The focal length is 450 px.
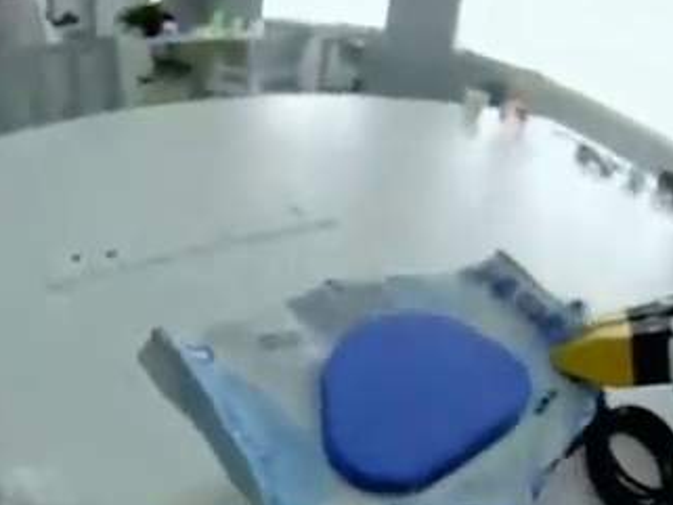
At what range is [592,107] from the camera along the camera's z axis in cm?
198.4

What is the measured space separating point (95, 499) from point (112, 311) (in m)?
0.156

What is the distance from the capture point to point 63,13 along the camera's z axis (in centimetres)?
403.2

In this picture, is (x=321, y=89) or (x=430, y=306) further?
(x=321, y=89)

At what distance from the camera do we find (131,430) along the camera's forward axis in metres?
0.217

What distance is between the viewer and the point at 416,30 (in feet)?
8.953

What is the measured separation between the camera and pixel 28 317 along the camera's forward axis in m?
0.278

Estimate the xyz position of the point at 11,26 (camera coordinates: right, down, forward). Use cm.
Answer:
(-151.1, -125.9, 159.7)

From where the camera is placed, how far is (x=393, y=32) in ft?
9.455

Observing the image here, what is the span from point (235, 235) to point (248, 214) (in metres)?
0.045

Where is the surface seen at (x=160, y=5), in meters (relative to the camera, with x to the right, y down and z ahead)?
(-1.200, -1.951, 2.832)

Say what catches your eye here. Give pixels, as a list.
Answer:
- black cable coil (638, 468)

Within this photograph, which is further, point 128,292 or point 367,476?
point 128,292

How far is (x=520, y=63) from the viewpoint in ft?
7.407

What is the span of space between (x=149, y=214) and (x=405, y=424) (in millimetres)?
368

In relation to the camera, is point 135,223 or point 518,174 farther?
point 518,174

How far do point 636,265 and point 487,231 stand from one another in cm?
27.9

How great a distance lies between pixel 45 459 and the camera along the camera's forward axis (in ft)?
0.608
